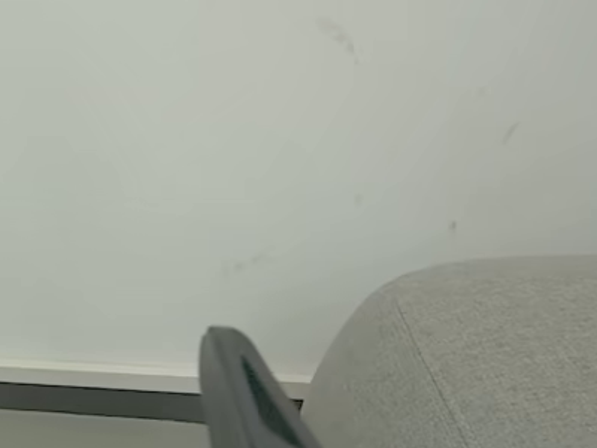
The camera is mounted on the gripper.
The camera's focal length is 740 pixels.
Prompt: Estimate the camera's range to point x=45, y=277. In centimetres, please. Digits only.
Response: 74.4

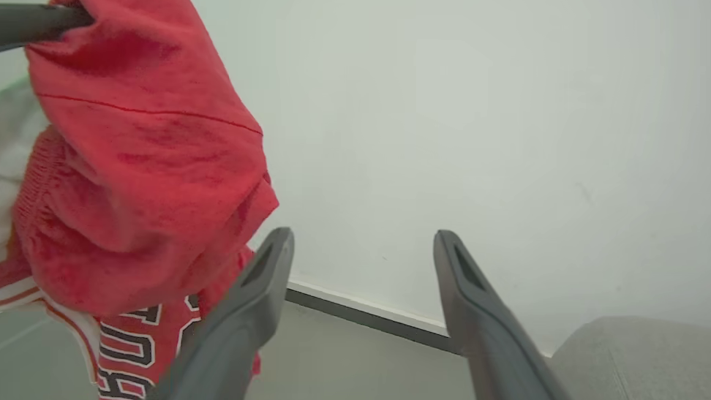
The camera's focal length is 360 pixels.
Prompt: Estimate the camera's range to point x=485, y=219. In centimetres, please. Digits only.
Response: 71.7

